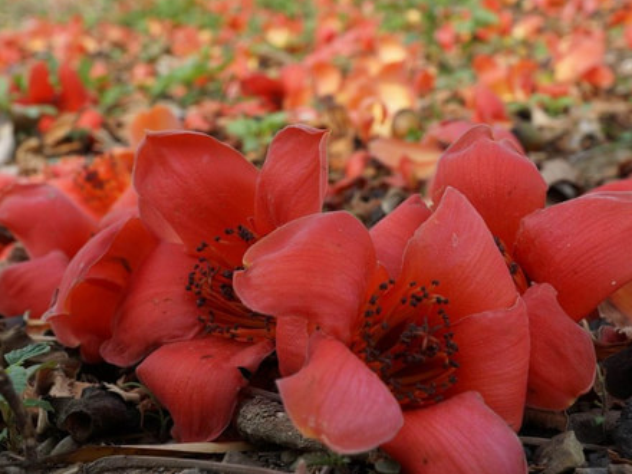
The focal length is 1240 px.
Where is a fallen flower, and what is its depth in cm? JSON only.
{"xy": [188, 270], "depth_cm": 46.8}
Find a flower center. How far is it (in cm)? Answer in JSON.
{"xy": [410, 344], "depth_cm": 41.1}
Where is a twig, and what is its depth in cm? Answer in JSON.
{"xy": [16, 411], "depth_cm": 39.9}
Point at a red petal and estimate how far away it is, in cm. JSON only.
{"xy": [591, 246], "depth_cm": 42.6}
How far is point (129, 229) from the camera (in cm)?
47.8
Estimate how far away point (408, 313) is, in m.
0.419
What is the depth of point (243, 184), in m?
0.458
